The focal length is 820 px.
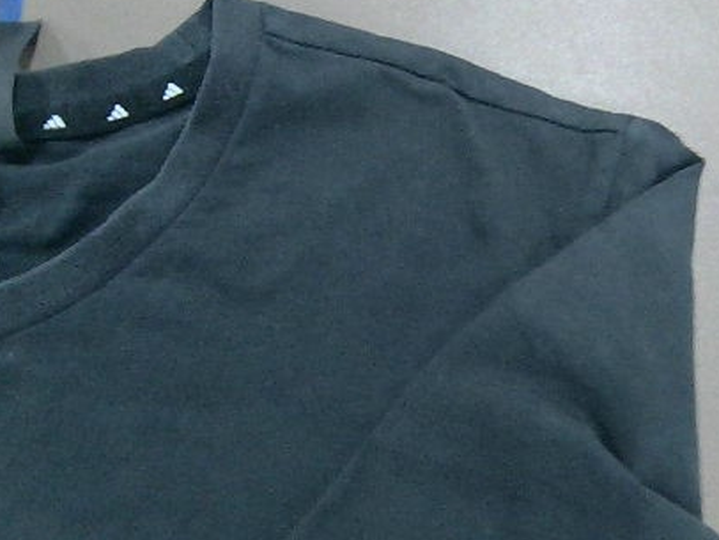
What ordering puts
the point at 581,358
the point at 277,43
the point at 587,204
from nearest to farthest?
the point at 581,358 < the point at 587,204 < the point at 277,43

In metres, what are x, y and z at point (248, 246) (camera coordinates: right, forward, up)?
(-0.035, 0.261, 0.007)

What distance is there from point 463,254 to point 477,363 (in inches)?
1.52

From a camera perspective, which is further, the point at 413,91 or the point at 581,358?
the point at 413,91

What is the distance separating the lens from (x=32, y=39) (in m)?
0.292

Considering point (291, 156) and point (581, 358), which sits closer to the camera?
point (581, 358)

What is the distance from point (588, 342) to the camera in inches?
8.93

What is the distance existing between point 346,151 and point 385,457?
0.099 meters

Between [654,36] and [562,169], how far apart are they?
0.065 m

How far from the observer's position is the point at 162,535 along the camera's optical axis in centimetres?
23.8

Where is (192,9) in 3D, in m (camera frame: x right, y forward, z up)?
(-0.058, 0.292, 0.090)

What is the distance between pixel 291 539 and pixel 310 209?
101mm

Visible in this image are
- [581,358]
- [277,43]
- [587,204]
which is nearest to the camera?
[581,358]

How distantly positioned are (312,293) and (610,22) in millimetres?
141

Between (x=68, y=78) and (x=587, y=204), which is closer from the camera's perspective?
(x=587, y=204)

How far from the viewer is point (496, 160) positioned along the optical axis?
263 millimetres

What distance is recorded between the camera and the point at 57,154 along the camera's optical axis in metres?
0.273

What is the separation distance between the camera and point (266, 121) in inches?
10.58

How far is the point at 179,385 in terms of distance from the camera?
0.249 metres

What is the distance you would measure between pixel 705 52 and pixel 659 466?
14.7 cm

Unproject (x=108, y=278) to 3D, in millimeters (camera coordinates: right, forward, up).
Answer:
(-77, 258, -3)

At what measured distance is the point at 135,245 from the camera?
0.260 meters

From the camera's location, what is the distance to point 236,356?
0.251 meters
